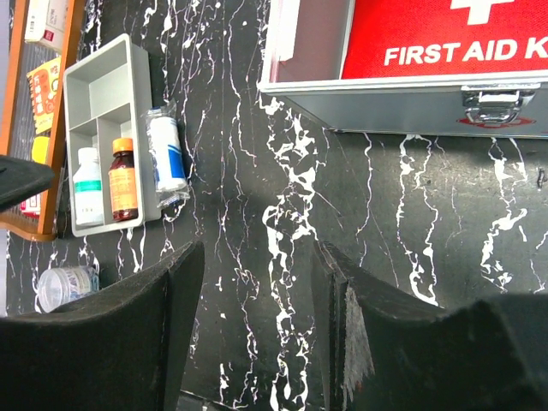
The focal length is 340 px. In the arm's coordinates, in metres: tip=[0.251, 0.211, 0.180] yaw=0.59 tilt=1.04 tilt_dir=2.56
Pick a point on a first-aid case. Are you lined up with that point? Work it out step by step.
First-aid case: pixel (385, 96)
Going straight down, the gripper lands at: (365, 235)
Error right in the image ≈ 0.043 m
Error up in the image ≈ 0.080 m
Image right, in the arm's axes = (cos(yaw), sin(yaw)) = (cos(0.59), sin(0.59)) = (0.831, 0.556)
Image up, in the arm's axes = (-sin(yaw), cos(yaw)) = (-0.556, 0.831)
Move = error right · image right + error up · image up = 0.043 · (0.831, 0.556) + 0.080 · (-0.556, 0.831) = (-0.009, 0.090) m
New position = tip + move = (0.251, 0.211) + (-0.009, 0.090) = (0.242, 0.301) m
Length of the move = √((-0.009)² + 0.090²) = 0.090 m
Lined up (within 0.02 m)? 0.090 ≥ 0.02, so no
